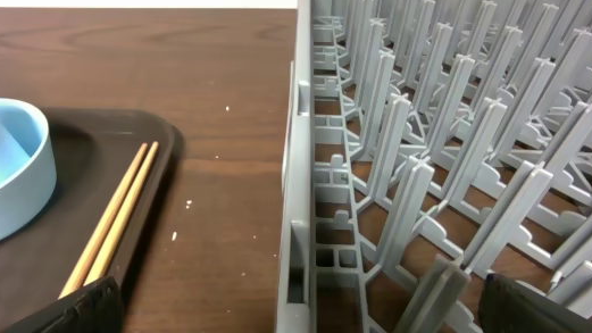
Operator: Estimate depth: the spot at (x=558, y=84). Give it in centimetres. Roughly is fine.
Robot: 31 cm.
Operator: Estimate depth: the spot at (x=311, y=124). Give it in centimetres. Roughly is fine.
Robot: 18 cm.
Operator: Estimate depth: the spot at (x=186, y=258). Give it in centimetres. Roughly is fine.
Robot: 23 cm.
